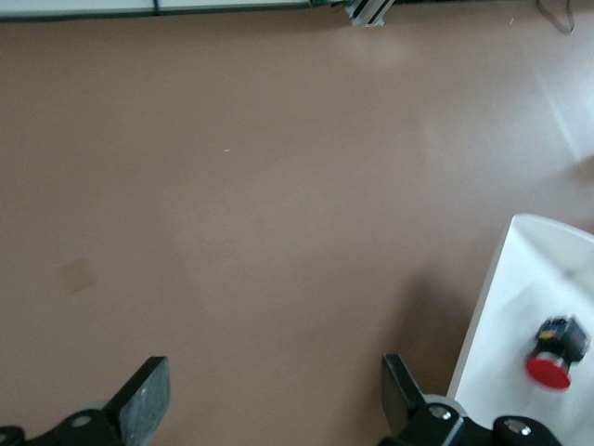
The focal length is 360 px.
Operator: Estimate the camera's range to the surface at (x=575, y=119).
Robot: approximately 32.0 in
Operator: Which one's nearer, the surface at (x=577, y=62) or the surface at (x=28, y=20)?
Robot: the surface at (x=28, y=20)
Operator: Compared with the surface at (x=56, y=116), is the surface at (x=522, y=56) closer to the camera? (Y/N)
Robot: N
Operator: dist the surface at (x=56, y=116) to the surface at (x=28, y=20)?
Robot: approximately 4.4 in
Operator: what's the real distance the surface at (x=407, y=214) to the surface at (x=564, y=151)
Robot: approximately 18.9 in
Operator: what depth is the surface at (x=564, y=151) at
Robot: approximately 30.0 in
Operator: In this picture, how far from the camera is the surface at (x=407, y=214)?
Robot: approximately 21.5 in
